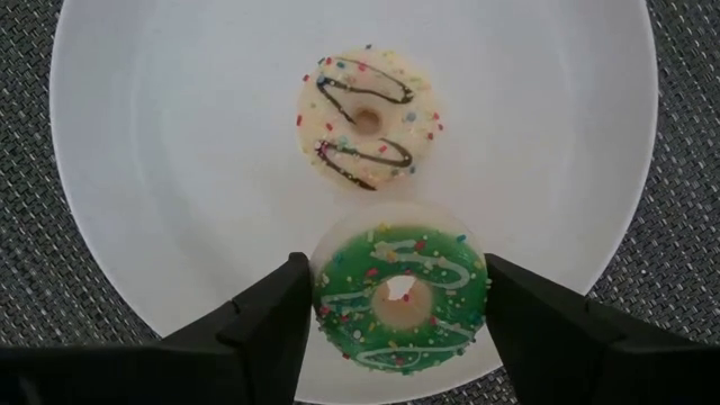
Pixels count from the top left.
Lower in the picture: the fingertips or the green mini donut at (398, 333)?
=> The green mini donut at (398, 333).
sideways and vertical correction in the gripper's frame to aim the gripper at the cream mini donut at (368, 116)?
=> Left 0.4 inches, up 1.6 inches.
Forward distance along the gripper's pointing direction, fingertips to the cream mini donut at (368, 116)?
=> 1.0 inches.
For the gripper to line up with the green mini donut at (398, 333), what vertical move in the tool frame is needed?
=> Down 0.3 inches.
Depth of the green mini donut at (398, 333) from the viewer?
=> 3.7 inches.
